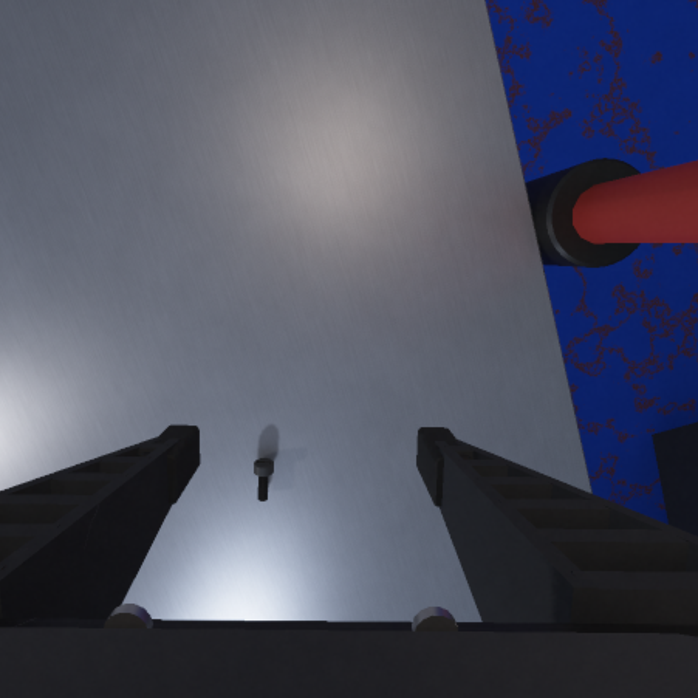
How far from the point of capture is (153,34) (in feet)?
1.047

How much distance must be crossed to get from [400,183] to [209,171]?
0.544 ft

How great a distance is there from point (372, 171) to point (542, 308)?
199 mm

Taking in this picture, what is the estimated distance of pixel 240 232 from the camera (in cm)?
36.0

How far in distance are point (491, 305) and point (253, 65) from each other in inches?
11.53

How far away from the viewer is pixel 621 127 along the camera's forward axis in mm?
1088

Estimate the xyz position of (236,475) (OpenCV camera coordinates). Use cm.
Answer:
(-11.2, 12.2, 41.3)

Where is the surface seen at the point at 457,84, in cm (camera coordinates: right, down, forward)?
(9.0, -22.4, 34.4)

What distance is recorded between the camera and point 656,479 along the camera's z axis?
1.327 metres

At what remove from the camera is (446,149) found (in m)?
0.356

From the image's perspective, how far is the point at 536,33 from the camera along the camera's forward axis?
102.1 cm

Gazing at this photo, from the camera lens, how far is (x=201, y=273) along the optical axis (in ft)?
1.201

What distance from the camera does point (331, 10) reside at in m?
0.324
